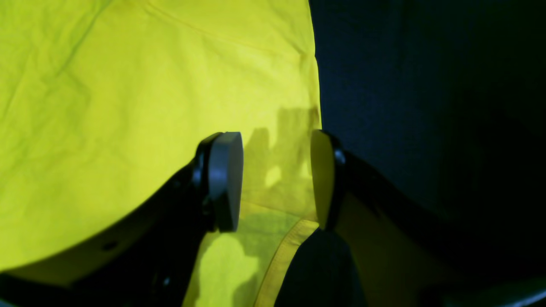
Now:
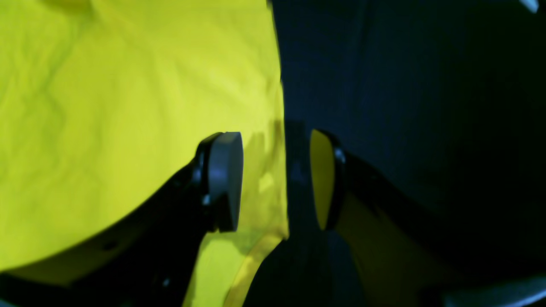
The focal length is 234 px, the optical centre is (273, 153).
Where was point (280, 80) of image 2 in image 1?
[315, 54]
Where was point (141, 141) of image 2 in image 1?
[169, 121]
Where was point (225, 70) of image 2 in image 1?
[254, 44]
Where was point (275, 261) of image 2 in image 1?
[312, 248]
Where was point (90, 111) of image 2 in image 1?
[114, 90]
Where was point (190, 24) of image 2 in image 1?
out of view
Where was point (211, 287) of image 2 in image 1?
[247, 275]
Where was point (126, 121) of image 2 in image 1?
[152, 100]
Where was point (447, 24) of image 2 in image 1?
out of view
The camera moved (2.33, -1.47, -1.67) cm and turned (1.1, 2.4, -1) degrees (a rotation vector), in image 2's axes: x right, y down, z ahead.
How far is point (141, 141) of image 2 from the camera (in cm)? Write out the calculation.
Match in image 1: (169, 121)
Lens distortion: small
With the camera's turn undone = (169, 121) rotated by (-1.1, -2.4, 1) degrees = (158, 123)
Shift in y = 123 - 141 = -18 px
Pixels from centre = 123 - 153 = -30 px
Depth = (focal length * move down - pixels from centre * move ahead) / shift = (234 * (-1.47) - (-30) * (-1.67)) / (-18) = (-343.98 - 50.1) / (-18) = -394.08 / (-18) = 21.9 cm
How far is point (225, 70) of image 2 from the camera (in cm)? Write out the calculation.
Match in image 1: (254, 44)
Lens distortion: small
With the camera's turn undone = (254, 44) rotated by (-1.1, -2.4, 1) degrees = (246, 49)
Shift in x = 246 - 225 = 21 px
Pixels from centre = 246 - 273 = -27 px
Depth = (focal length * move right - pixels from centre * move ahead) / shift = (234 * 2.33 - (-27) * (-1.67)) / 21 = (545.22 - 45.09) / 21 = 500.13 / 21 = 23.8 cm
